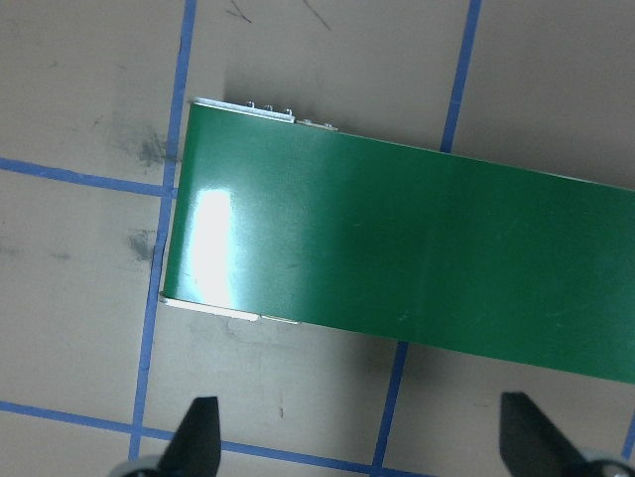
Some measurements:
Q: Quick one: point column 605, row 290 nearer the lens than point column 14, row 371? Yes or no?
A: Yes.
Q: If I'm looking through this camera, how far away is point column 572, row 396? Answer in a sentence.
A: Point column 572, row 396 sits 0.442 m from the camera.
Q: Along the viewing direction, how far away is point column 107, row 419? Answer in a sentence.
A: The camera's distance to point column 107, row 419 comes out to 0.450 m.
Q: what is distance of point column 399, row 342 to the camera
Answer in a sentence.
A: In camera coordinates, point column 399, row 342 has a depth of 0.437 m.
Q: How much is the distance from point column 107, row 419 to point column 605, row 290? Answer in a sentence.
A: Point column 107, row 419 and point column 605, row 290 sit about 0.465 m from each other.
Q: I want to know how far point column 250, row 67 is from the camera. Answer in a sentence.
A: From the viewpoint of this photo, point column 250, row 67 is 0.404 m away.
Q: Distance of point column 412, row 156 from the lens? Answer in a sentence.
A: The camera depth at point column 412, row 156 is 0.348 m.
